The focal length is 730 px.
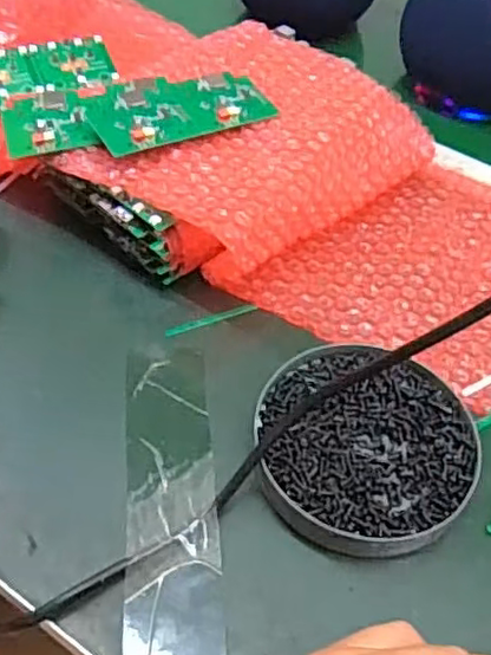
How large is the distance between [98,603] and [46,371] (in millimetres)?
137

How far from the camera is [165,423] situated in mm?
395

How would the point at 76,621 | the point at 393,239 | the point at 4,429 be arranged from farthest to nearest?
the point at 393,239
the point at 4,429
the point at 76,621

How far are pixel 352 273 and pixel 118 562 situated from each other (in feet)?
0.755

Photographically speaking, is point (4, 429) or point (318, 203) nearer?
point (4, 429)

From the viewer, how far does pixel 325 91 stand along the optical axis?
493 millimetres

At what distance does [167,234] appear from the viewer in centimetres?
42.8

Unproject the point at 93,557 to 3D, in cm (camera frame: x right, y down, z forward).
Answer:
(-7.1, 10.7, 34.3)

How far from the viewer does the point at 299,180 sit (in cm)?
43.6

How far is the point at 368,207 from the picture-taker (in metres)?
0.508

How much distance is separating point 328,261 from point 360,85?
13.2 cm

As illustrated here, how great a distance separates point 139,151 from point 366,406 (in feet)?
0.653

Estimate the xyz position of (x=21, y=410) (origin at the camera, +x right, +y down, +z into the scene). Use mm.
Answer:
(-122, 45, 399)

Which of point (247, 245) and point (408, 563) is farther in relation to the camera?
point (247, 245)

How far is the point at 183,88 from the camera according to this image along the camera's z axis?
0.475 meters

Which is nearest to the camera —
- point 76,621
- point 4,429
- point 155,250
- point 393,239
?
point 76,621

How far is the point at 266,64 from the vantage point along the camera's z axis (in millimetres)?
511

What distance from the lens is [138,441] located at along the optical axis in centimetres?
38.7

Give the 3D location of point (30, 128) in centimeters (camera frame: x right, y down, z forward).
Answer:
(-13.3, -12.3, 45.0)

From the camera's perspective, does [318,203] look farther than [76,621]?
Yes

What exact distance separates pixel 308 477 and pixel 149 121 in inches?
9.08

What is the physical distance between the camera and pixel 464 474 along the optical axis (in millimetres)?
367

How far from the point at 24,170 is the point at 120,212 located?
11.8cm
